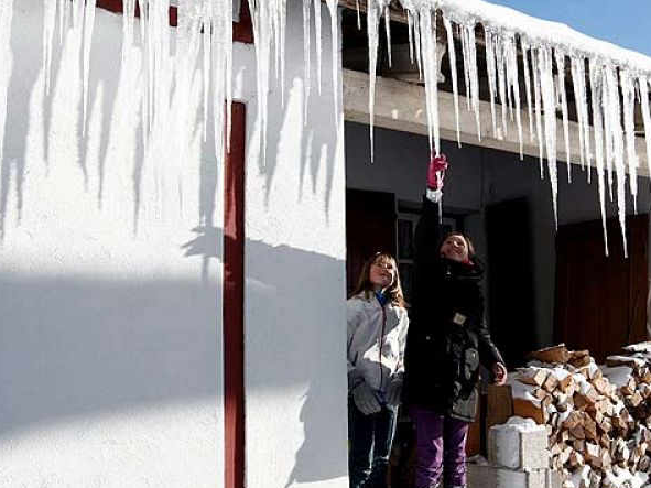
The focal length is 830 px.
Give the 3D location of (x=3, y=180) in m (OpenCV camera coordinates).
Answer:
(-1.25, -0.25, 3.21)

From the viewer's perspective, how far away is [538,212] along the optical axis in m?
7.38

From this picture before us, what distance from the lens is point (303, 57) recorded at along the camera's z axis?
408cm

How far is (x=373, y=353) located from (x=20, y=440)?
1.72 m

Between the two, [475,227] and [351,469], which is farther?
[475,227]

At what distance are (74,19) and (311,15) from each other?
128 cm

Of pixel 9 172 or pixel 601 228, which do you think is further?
pixel 601 228

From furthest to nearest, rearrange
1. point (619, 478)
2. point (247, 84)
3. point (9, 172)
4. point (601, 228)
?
1. point (601, 228)
2. point (619, 478)
3. point (247, 84)
4. point (9, 172)

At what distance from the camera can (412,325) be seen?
13.7 ft

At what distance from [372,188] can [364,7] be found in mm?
2782

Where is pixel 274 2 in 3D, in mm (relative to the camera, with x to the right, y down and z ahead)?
(-228, -1084, 3737)

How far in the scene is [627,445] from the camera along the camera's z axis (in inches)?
211

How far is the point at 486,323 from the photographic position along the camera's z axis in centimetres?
749

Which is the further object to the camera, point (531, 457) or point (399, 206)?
point (399, 206)

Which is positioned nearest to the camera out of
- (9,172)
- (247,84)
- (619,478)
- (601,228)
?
(9,172)

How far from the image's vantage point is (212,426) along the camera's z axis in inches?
143

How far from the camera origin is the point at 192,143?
367cm

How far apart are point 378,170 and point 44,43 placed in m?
3.79

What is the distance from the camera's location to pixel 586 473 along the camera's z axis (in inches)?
195

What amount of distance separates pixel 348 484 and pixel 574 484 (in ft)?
5.30

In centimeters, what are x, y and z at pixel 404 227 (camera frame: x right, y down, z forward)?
(68, -14, 712)

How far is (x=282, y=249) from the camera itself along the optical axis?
12.8 ft

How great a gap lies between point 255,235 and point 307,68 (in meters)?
0.87
